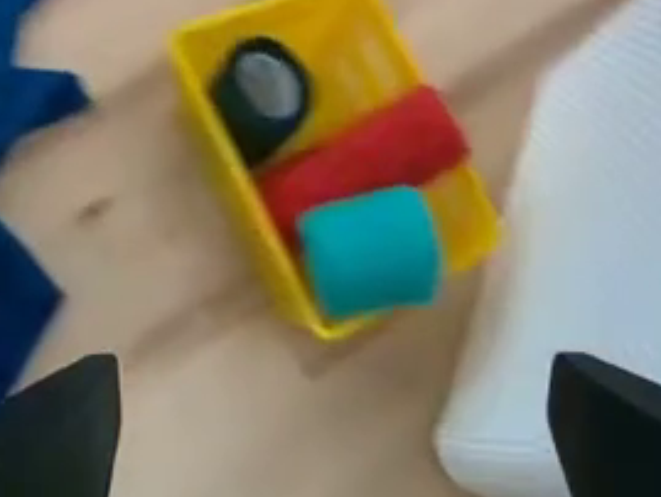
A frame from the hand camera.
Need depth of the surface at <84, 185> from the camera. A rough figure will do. Somewhere near 0.37 m.
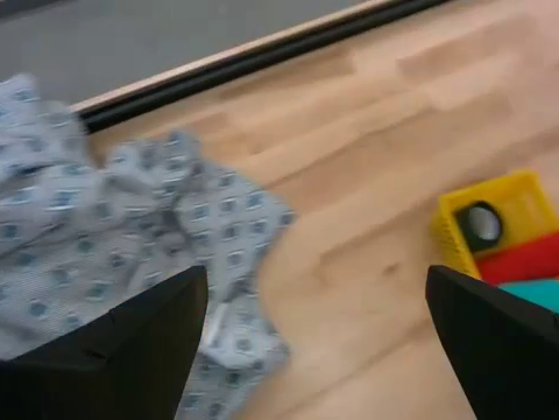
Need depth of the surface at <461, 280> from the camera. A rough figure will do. Somewhere near 0.09 m.
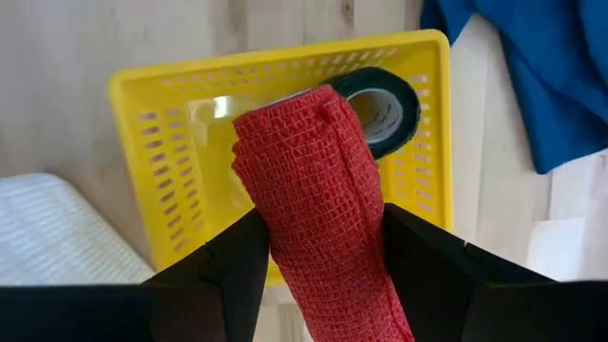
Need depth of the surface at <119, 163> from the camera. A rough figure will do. Somewhere near 0.20 m.
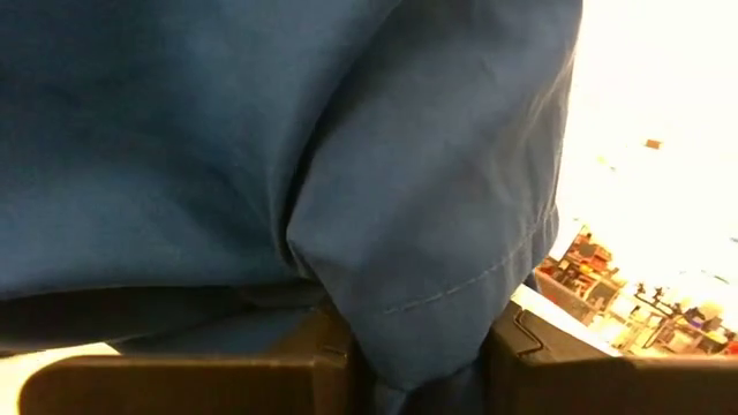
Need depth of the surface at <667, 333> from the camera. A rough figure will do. Somewhere near 3.60 m.
